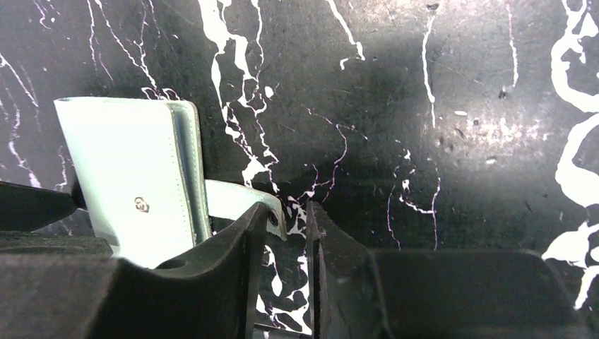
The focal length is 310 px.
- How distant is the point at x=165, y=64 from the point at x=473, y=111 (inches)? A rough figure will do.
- Close to 5 in.
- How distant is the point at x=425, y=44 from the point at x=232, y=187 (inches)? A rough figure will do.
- Close to 4 in.
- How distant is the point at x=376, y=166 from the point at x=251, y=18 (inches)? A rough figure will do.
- Close to 3 in.
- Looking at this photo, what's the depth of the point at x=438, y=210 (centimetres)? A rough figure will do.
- 13 cm.
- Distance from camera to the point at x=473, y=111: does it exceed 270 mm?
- no
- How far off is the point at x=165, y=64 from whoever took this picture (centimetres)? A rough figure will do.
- The camera is 15 cm from the point at x=165, y=64.
